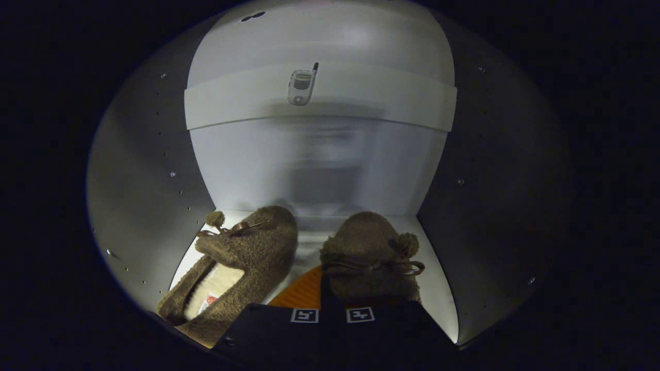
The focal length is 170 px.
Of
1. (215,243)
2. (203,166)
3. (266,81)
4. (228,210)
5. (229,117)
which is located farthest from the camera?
(228,210)

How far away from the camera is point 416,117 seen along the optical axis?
151 millimetres

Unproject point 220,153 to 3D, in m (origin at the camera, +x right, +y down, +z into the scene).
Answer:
(-0.149, -0.058, 0.181)

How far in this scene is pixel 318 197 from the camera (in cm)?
22.8

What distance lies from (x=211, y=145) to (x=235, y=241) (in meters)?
0.153

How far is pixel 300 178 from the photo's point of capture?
20.7 cm

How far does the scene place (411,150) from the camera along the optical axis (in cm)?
17.8

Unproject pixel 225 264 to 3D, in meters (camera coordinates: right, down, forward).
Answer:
(-0.085, 0.065, 0.100)

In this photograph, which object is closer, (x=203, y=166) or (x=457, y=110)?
(x=457, y=110)

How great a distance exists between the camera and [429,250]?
193 millimetres

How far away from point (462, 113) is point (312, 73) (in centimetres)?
16.6

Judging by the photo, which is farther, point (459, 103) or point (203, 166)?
point (203, 166)

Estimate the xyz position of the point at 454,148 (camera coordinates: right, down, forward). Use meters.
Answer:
(0.137, -0.058, 0.151)

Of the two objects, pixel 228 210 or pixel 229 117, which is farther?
pixel 228 210

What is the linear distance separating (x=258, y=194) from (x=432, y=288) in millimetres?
271

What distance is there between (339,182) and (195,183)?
0.713ft

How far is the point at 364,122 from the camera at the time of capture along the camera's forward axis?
0.161 metres

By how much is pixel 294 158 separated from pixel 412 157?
140mm

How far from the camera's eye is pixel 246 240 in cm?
12.2

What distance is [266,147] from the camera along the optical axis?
17.9cm

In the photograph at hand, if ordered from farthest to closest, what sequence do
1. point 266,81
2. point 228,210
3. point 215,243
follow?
point 228,210 > point 266,81 > point 215,243

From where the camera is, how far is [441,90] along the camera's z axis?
0.124 meters

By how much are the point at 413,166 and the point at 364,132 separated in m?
0.079
